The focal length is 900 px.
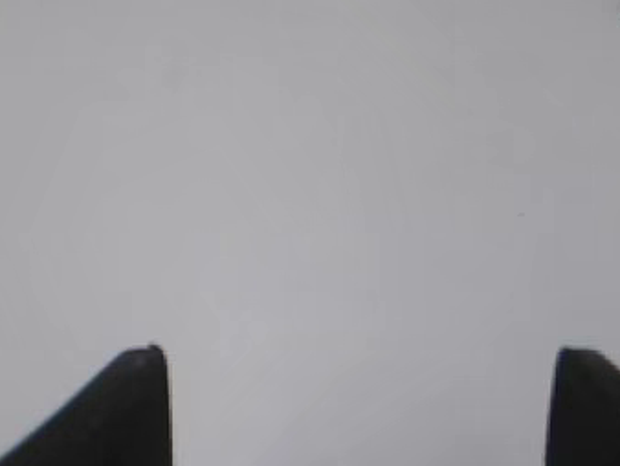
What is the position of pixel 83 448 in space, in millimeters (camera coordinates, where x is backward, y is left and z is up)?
(-93, 22, -21)

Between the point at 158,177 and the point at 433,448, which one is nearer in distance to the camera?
the point at 433,448

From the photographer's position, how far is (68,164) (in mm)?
393

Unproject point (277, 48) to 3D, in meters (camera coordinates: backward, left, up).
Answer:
(-0.421, 0.015, 0.087)

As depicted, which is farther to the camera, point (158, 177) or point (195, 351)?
point (158, 177)

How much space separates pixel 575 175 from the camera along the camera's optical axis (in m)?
0.385

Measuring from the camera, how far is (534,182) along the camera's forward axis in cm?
38.4

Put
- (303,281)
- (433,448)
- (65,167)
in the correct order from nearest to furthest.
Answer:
(433,448) < (303,281) < (65,167)

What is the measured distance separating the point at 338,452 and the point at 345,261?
76 millimetres

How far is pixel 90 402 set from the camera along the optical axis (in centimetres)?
10.2

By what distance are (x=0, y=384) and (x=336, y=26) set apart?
0.709 feet

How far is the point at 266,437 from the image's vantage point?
33.6 centimetres

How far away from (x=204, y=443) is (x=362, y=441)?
0.057 metres

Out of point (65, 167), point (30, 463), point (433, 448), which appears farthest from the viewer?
point (65, 167)

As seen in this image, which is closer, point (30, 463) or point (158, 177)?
point (30, 463)

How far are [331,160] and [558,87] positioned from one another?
0.368ft

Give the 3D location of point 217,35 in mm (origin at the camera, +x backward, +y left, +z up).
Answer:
(-425, 44, 94)

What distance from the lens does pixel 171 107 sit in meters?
0.406

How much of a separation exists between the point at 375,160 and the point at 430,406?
11.0 centimetres

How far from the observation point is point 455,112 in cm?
40.2

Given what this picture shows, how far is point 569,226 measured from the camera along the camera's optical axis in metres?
0.374

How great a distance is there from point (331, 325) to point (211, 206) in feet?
0.241

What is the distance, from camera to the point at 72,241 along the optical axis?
0.375 meters
